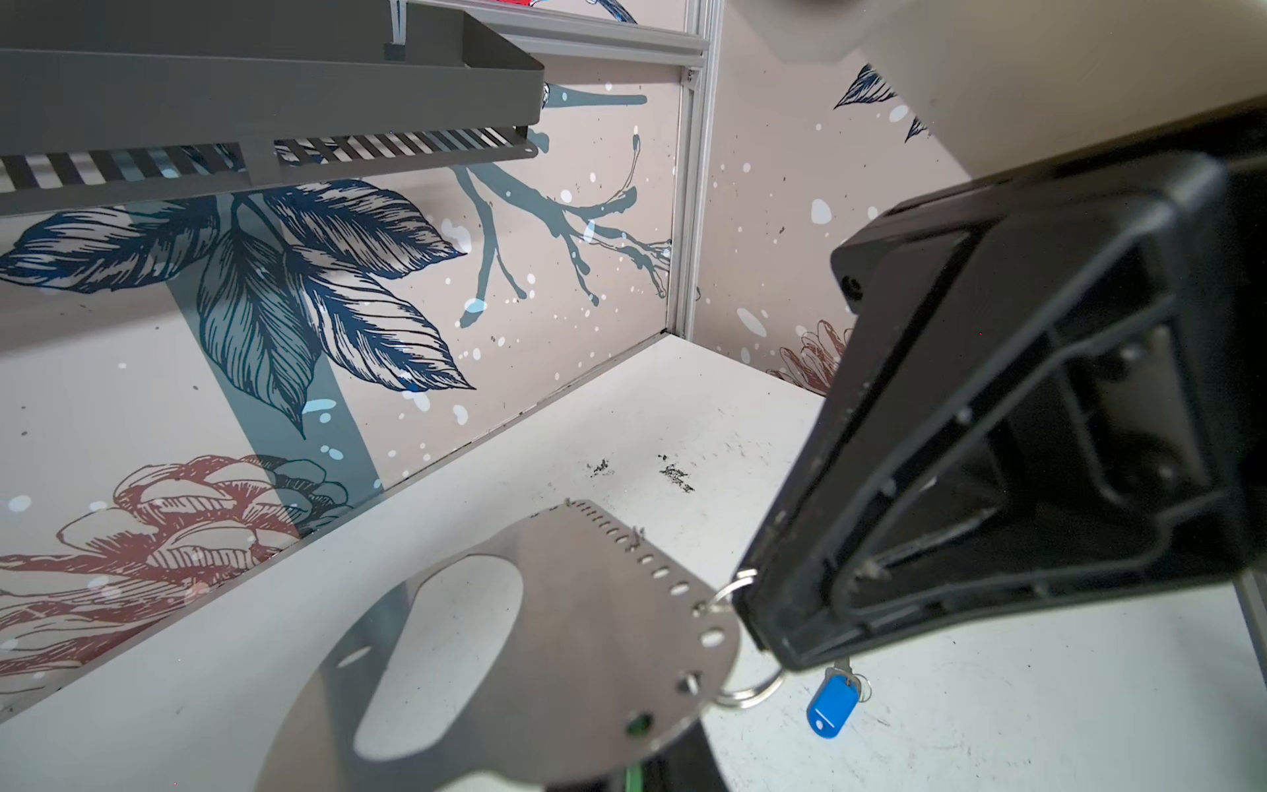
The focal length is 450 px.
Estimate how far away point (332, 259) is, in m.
0.42
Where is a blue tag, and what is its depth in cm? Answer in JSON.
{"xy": [833, 702], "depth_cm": 33.5}
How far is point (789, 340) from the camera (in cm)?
75.2
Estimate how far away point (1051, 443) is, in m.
0.08
